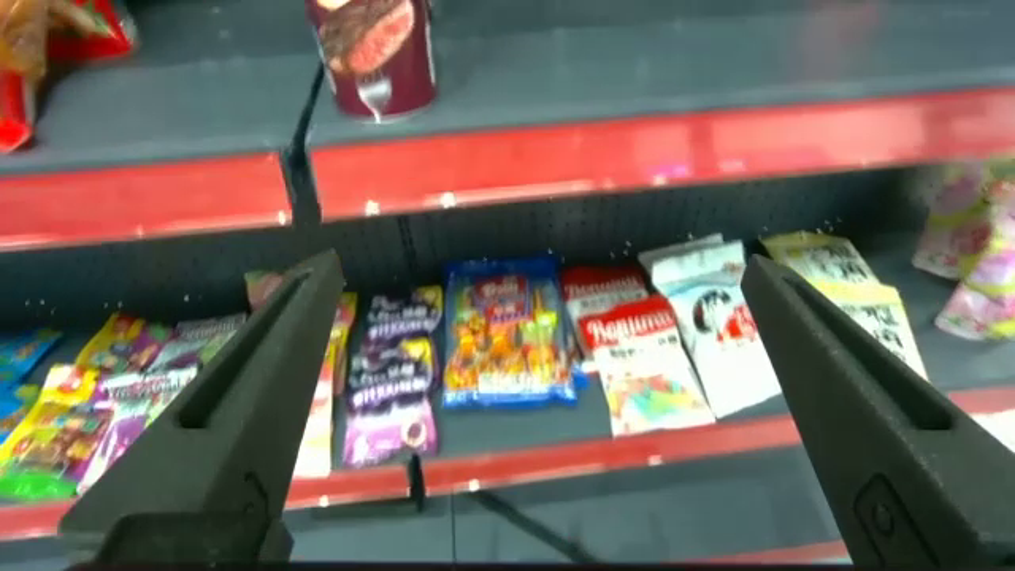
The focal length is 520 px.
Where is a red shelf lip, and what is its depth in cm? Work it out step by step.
Location: (547, 160)
Edge pixels: (662, 116), (668, 185)
Size in pixels = sqrt((668 - 662)**2 + (185 - 116)**2) = 69 px
Real size ~ 4.1 cm
Depth = focal length * real size / size in pixels = 520 * 4.1 / 69 = 30.9 cm
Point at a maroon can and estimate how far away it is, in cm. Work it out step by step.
Location: (371, 30)
Edge pixels: (324, 62), (432, 53)
Size in pixels = sqrt((432 - 324)**2 + (62 - 53)**2) = 108 px
Real size ~ 6.0 cm
Depth = focal length * real size / size in pixels = 520 * 6.0 / 108 = 28.9 cm
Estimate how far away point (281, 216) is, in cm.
30.9
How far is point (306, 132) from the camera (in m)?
0.320
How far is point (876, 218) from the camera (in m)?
0.800
